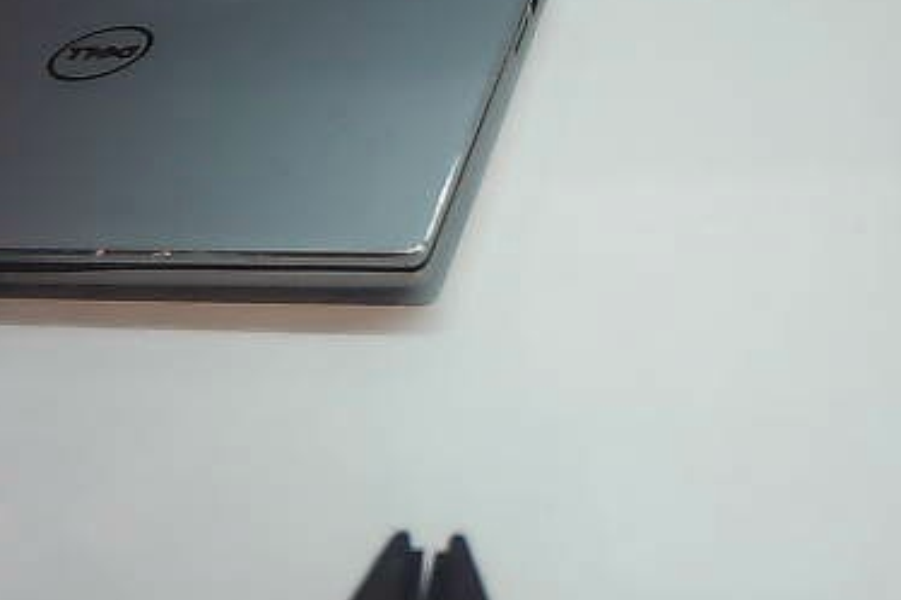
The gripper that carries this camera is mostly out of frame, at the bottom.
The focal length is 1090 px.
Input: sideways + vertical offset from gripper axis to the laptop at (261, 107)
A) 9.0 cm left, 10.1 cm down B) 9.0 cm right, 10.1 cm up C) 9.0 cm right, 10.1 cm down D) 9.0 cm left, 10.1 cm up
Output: A
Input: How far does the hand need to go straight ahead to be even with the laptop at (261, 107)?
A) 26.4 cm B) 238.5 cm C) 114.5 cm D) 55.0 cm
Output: A
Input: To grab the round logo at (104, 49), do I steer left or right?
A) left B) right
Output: A
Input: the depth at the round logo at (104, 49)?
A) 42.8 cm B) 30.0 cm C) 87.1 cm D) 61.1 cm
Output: A
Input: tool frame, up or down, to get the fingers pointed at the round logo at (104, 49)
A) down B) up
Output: A
